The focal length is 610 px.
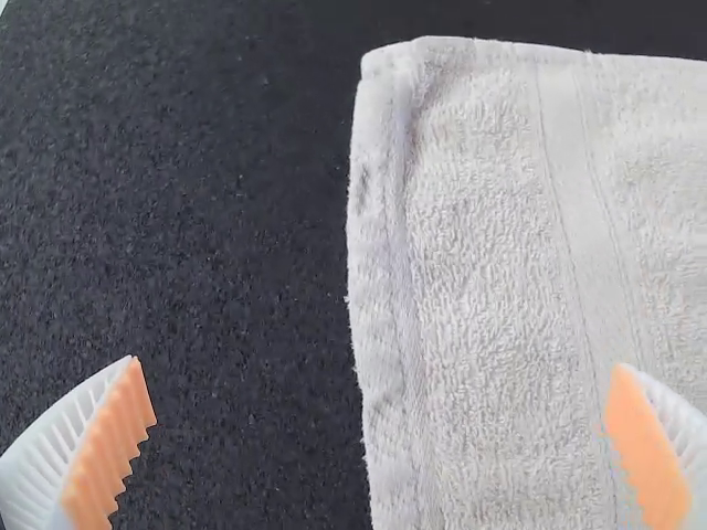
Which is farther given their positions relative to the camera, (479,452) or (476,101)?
(476,101)

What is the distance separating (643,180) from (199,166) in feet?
0.503

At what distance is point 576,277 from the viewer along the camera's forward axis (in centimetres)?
17.7

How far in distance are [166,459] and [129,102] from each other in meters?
0.140

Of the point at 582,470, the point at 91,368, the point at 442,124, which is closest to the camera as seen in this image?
the point at 582,470

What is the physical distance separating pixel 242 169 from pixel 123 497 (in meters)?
0.117

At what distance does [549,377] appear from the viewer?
0.549ft

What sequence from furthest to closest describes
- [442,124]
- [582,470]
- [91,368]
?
[442,124]
[91,368]
[582,470]

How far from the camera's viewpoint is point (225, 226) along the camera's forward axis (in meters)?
0.193

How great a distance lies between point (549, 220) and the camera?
7.26 inches

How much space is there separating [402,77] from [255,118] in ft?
0.177

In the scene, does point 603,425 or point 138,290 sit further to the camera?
point 138,290

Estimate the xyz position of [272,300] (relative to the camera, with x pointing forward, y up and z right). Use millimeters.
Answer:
(183, -8, -33)

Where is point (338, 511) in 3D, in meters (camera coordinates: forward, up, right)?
(0.159, -0.066, -0.012)

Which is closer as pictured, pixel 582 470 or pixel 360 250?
pixel 582 470

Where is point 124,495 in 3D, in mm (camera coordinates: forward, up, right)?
(164, -69, -80)

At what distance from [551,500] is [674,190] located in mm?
111

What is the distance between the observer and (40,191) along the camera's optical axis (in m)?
0.207

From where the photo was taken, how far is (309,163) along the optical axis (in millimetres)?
200

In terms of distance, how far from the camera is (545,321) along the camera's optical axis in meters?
0.173

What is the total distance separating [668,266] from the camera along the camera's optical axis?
176 mm

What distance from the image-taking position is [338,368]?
0.574 ft

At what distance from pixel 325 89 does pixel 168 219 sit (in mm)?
72
